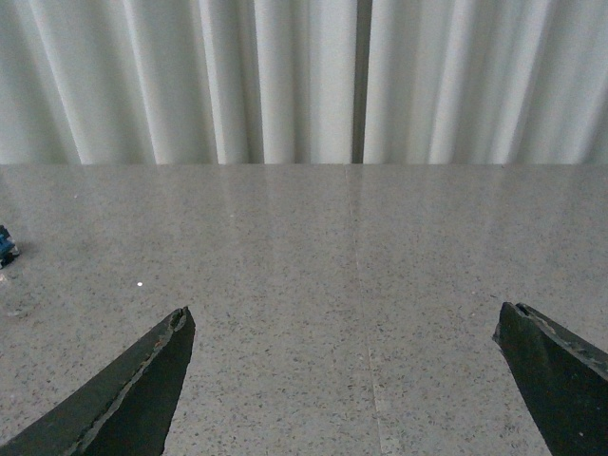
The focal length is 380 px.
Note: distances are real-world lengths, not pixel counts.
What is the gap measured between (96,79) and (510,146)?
71.2 cm

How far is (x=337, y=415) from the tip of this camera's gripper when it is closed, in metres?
0.181

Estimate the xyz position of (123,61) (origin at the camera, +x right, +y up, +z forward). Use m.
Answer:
(-0.298, 0.283, 0.620)

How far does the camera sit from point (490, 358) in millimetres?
291

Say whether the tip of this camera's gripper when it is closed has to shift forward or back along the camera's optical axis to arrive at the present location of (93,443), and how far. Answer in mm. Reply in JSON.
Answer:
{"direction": "back", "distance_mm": 40}

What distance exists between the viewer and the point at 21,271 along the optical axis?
0.394 metres

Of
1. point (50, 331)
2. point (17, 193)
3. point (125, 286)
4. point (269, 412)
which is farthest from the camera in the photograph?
point (17, 193)

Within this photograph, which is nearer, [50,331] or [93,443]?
[93,443]

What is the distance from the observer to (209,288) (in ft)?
1.202

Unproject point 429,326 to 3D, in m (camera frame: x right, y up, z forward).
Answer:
(0.107, -0.080, 0.322)

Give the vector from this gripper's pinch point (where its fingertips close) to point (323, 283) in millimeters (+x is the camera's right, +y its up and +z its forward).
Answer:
(11, -28, 272)

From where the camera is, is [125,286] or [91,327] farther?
[125,286]

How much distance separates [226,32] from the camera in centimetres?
58.9

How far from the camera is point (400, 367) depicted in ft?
0.934

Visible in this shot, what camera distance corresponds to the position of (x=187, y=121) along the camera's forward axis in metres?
0.669

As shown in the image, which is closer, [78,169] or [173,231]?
[173,231]

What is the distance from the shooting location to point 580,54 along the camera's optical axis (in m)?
0.587

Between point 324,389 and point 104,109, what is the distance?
2.025 feet

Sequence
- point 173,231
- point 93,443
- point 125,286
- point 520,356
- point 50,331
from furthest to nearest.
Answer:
point 173,231 > point 125,286 > point 50,331 > point 520,356 > point 93,443

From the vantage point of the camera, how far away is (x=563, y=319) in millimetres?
328

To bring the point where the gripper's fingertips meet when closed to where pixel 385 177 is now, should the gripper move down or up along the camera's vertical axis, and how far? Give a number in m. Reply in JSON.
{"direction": "up", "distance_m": 0.112}

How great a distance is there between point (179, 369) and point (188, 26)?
64.6 cm

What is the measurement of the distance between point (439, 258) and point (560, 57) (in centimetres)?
44.2

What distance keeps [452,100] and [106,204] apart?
1.825 feet

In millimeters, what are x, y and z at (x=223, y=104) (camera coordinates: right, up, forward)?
(-136, 216, 634)

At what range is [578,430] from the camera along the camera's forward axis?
76 millimetres

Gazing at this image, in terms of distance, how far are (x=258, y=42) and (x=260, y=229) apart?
319 mm
